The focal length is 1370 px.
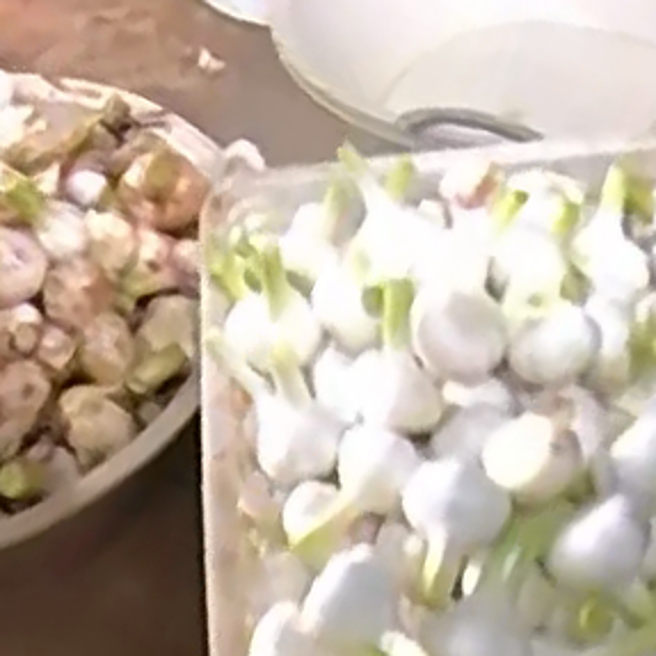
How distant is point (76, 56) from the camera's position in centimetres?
166.0

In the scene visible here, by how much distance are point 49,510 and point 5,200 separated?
243mm

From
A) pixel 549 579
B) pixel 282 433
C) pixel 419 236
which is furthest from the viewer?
pixel 419 236

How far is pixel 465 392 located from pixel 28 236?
0.391 meters

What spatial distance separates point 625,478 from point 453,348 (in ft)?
0.348

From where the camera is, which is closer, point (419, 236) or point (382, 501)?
point (382, 501)

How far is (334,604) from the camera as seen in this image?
0.627m

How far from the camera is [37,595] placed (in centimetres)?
101.4

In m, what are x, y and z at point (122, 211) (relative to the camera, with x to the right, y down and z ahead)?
(-0.164, -0.093, 1.097)

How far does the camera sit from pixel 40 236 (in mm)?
990

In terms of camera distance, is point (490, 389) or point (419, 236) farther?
point (419, 236)

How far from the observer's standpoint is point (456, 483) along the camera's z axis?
0.648 metres

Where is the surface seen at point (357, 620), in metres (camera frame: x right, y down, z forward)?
(0.014, 0.134, 0.625)

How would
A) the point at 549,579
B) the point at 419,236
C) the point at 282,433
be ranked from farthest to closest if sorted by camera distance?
the point at 419,236, the point at 282,433, the point at 549,579

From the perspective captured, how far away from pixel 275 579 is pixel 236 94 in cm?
91.5

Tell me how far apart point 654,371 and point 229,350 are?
24.1cm

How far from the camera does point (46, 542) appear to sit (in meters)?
1.030

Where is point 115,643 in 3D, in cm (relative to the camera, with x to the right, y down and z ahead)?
(-15.2, 22.5, 97.1)

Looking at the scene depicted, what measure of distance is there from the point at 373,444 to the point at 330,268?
6.95 inches

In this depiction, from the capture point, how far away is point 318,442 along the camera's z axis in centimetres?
71.8

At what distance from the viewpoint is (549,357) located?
718 millimetres

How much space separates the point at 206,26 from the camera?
5.207ft
